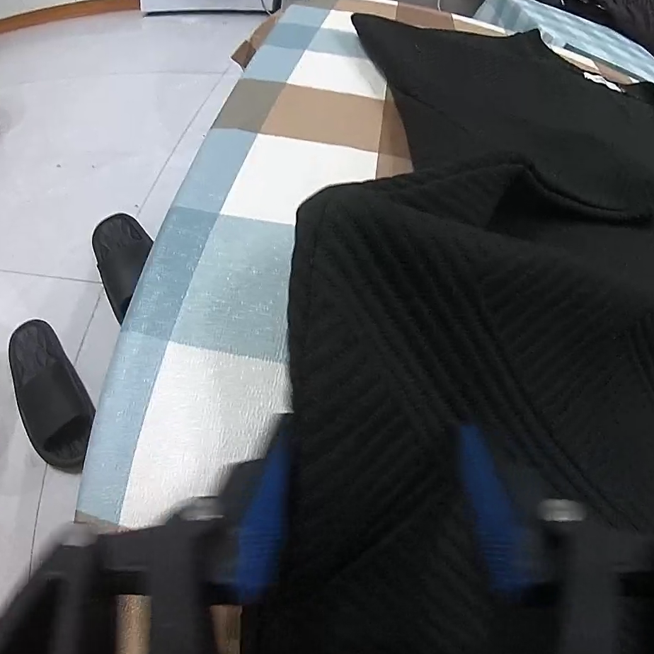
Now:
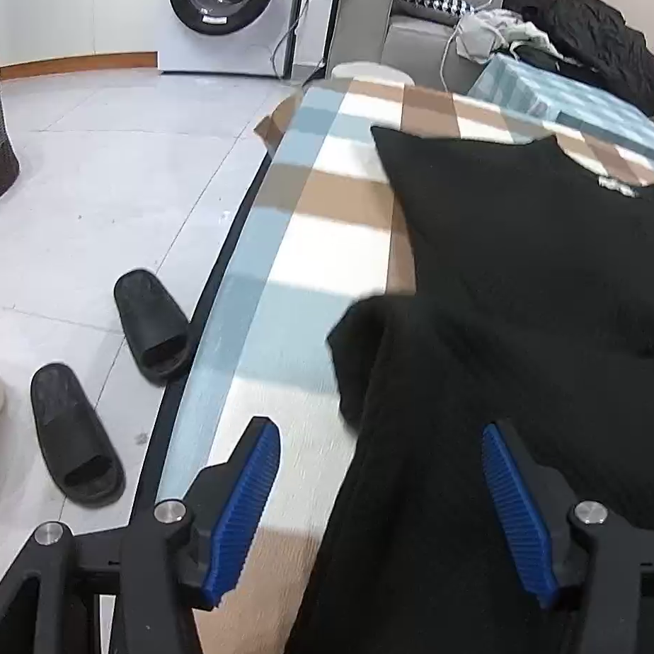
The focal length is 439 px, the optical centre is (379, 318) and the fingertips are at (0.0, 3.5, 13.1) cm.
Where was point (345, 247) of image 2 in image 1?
[319, 168]
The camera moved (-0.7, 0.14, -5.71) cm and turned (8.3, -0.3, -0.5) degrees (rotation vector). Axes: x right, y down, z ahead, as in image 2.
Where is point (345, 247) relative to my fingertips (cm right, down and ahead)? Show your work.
In image 1: (319, 168)
Lens distortion: too large to triangulate
Depth ≈ 28.7 cm
Right of the camera = (x - centre x) * depth / focal length = (345 - 379) * 28.7 / 439 = -2.2 cm
Down from the camera = (y - centre y) * depth / focal length = (247 - 318) * 28.7 / 439 = -4.6 cm
Offset = (right, down, depth) - fingertips = (-2.2, -4.6, 28.7) - (0.0, 3.5, 13.1) = (-2.2, -8.1, 15.6) cm
Between the fingers? no
